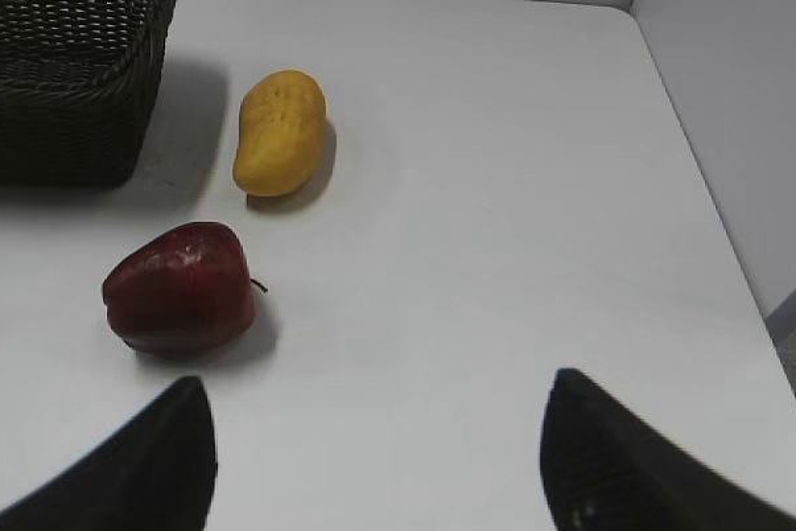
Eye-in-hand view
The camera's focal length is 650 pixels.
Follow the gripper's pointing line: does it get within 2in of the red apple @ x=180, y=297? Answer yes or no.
no
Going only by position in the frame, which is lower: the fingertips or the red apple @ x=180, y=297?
the fingertips
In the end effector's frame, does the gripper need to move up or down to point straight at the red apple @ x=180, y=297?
down
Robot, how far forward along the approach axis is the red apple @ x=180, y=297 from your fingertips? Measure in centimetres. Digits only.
21.2
